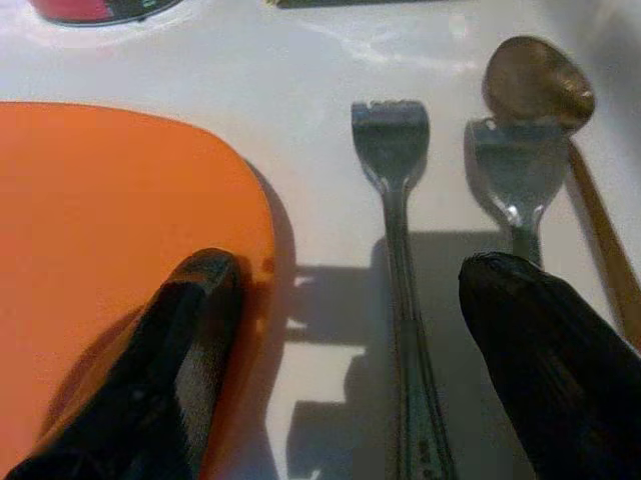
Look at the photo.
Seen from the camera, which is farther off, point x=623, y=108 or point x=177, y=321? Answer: Point x=623, y=108
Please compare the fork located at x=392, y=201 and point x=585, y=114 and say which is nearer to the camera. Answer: The fork located at x=392, y=201
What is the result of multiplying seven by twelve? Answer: Eighty-four.
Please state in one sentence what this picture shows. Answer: The picture shows a gripper's dark fingers above a light surface with metal forks, a brown spoon and a flat orange object.
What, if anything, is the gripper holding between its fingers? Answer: The gripper does not appear to be holding anything.
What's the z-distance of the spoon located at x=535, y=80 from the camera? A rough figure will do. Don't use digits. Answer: Sixteen centimetres
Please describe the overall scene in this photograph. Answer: Several eating utensils, including silver forks and a brown spoon, lie on a pale surface to the right of a flat orange object with a rounded edge. Two dark gripper fingers extend into the view from below and cast shadows. Parts of other objects are visible along the top edge.
